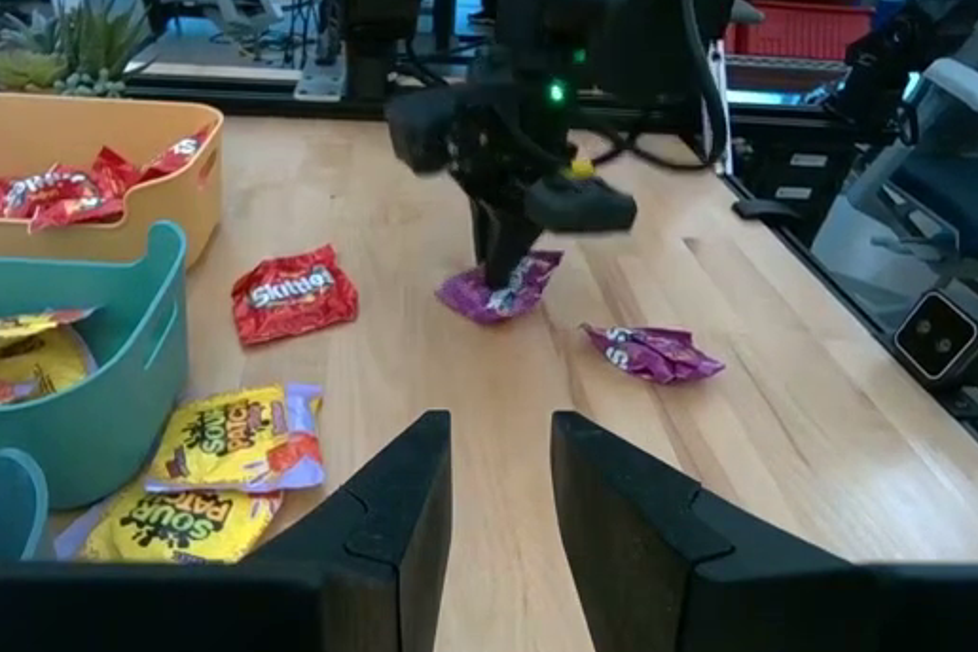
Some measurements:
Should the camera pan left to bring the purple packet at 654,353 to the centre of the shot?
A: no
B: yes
A
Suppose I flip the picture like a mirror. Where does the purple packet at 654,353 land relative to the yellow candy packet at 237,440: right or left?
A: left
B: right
A
